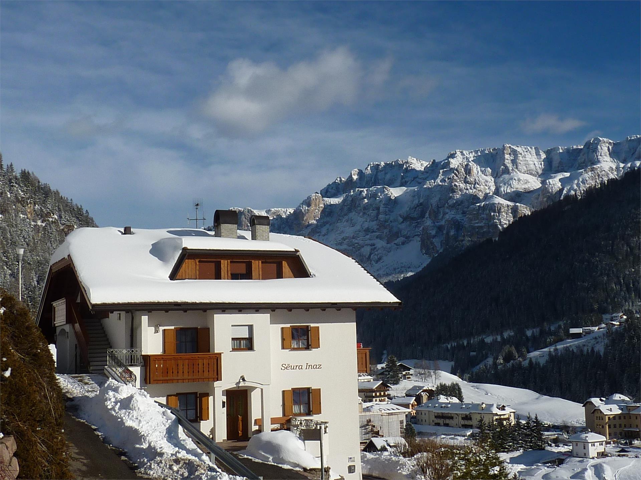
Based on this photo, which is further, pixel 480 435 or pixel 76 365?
pixel 480 435

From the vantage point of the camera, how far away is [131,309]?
22859mm

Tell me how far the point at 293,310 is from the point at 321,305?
3.89 ft

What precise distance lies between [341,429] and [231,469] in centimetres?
1286

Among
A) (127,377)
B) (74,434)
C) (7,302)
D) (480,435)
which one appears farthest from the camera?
(480,435)

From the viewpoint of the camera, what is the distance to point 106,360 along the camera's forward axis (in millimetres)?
25766

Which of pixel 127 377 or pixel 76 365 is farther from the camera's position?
pixel 76 365

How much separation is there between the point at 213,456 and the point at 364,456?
2106cm

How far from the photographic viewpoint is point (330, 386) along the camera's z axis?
2659 cm

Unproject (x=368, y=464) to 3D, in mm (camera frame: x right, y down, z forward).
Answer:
(2361, 11067, 32406)

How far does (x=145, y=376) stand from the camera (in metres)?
22.8

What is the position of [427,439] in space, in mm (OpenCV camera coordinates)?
(10404, 19522, 64125)

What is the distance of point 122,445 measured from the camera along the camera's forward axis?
50.9 feet

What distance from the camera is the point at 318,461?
70.8ft

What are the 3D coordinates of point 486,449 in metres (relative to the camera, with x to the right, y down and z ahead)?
(5.34, 6.74, 21.14)

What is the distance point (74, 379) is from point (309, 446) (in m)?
8.05

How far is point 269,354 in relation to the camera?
81.7 ft

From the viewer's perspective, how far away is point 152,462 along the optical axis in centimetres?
1441

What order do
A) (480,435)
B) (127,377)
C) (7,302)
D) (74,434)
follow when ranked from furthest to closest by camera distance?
(480,435), (127,377), (74,434), (7,302)

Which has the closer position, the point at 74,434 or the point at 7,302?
the point at 7,302

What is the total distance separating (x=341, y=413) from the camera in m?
26.7

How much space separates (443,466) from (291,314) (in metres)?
8.89

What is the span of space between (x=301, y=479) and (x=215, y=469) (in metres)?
5.67
